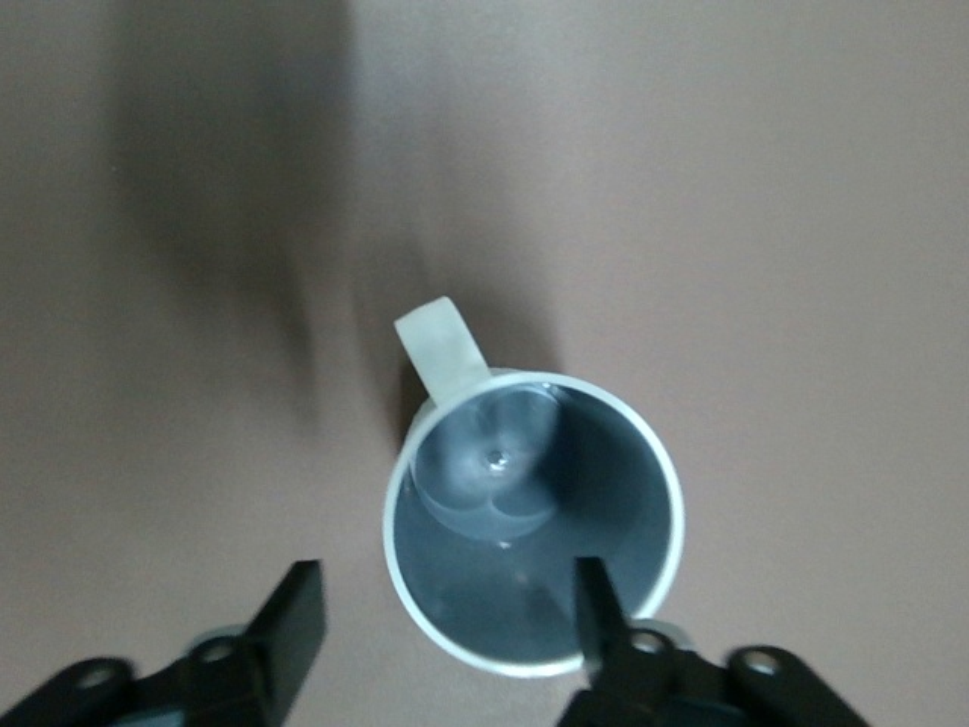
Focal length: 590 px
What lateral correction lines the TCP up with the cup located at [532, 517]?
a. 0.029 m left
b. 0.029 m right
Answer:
b. 0.029 m right
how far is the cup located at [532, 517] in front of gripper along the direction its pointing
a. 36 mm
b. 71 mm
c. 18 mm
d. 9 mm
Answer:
b. 71 mm
